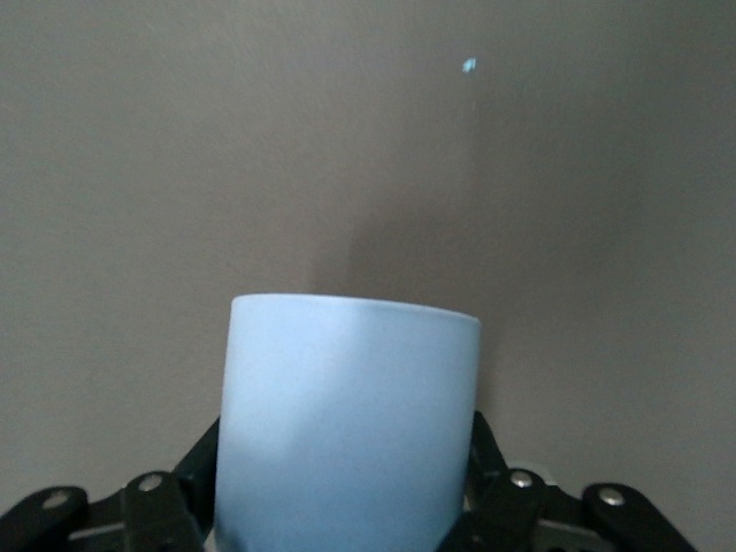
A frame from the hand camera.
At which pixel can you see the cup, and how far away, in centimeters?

x=346, y=401, 10 cm

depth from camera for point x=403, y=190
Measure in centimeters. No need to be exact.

Roughly 23 cm from the viewpoint.

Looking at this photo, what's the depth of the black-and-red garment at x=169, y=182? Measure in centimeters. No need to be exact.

I can't tell, because I don't see any black-and-red garment.

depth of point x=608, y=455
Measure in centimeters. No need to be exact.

Looks like 23 cm.

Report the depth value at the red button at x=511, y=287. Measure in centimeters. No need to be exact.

I can't answer that: there isn't a red button in the photo.

